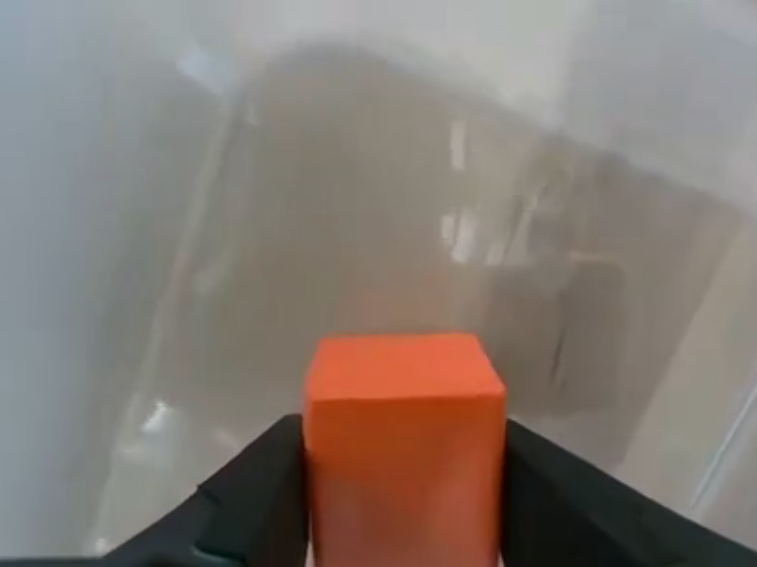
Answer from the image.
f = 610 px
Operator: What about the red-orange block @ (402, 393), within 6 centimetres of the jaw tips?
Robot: yep
